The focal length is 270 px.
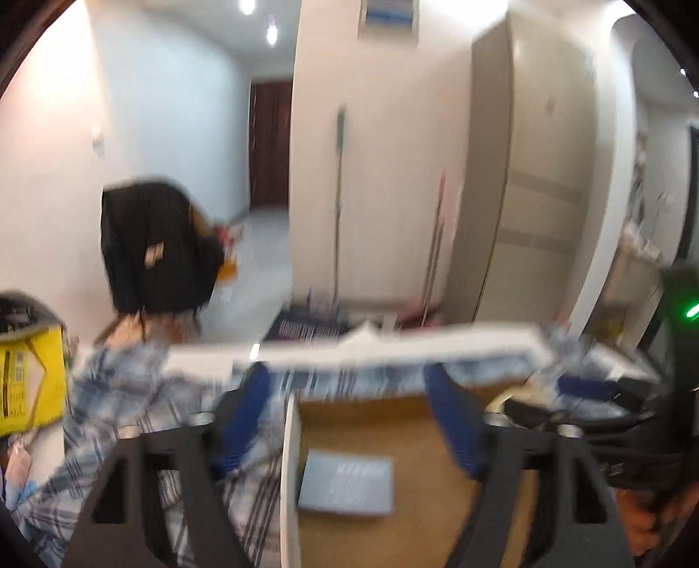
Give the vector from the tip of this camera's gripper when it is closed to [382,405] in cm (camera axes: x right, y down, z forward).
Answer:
(2.8, 5.9, 8.3)

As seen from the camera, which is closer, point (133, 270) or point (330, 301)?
point (133, 270)

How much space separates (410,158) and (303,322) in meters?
1.082

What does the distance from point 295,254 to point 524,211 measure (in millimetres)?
1210

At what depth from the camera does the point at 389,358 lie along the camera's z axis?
0.313m

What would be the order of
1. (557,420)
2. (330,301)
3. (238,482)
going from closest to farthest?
(557,420) → (238,482) → (330,301)

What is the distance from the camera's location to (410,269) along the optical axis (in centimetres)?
154.9

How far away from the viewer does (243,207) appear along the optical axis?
3.695 meters

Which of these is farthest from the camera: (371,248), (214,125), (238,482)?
(214,125)

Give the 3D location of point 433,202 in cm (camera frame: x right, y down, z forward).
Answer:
(46.1, -51.0, 136.3)

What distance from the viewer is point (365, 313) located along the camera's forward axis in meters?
1.637

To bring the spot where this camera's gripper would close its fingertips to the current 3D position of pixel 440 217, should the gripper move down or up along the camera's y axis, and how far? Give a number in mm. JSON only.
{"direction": "up", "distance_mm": 402}

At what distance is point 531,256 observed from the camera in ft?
3.245

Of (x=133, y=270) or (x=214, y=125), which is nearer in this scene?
(x=133, y=270)

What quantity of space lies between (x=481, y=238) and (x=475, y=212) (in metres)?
0.145

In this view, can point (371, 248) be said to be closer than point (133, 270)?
No

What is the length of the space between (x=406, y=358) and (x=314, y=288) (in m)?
1.345

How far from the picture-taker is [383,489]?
0.154 m

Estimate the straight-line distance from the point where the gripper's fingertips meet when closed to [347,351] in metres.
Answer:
0.192

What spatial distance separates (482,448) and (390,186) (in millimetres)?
1425

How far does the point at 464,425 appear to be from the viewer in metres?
0.070

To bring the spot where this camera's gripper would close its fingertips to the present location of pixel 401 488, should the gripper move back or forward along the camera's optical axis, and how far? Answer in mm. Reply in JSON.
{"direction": "forward", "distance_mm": 39}

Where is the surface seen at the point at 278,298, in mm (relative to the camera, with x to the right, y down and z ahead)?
(-495, 22, 1843)

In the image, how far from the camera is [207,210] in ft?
8.629

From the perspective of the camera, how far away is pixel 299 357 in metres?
0.303

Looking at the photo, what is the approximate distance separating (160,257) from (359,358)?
110.4cm

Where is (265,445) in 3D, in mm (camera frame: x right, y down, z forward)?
(-72, 130, 197)
